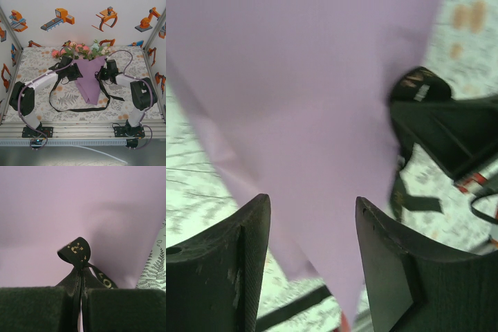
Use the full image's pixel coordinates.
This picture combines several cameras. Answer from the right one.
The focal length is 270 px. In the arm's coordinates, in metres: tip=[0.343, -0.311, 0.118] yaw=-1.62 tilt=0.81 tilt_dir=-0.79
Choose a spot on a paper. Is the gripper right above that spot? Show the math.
Paper: pixel (299, 104)
Going straight down, the gripper lands at: (242, 158)
Error right in the image: about 0.053 m
Error up in the image: about 0.044 m
Image right, in the arm's axes = (cos(yaw), sin(yaw)) = (cos(-1.62), sin(-1.62)) = (-0.049, -0.999)
Image up, in the arm's axes = (-sin(yaw), cos(yaw)) = (0.999, -0.049)
Move = error right * image right + error up * image up = 0.053 * (-0.049, -0.999) + 0.044 * (0.999, -0.049) = (0.041, -0.055) m
Goal = tip + move = (0.343, -0.311) + (0.041, -0.055) = (0.384, -0.366) m
Distance to move = sqrt(0.041^2 + (-0.055)^2) = 0.069 m
Lined up (within 0.02 m)? 0.069 >= 0.02, so no
